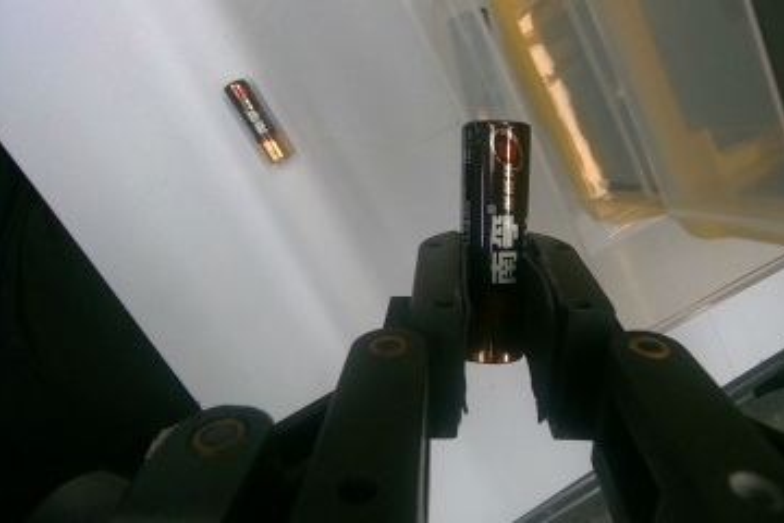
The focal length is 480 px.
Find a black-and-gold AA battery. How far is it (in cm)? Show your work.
Pixel: (495, 140)
Opposite edges: (496, 120), (496, 362)
Size in the image = 362 - 120 = 242 px
True size ≈ 5.4 cm
Distance = focal length * true size / size in the image = 480 * 5.4 / 242 = 10.7 cm
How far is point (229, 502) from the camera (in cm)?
4.8
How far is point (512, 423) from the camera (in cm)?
35.2
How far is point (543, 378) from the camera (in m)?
0.088
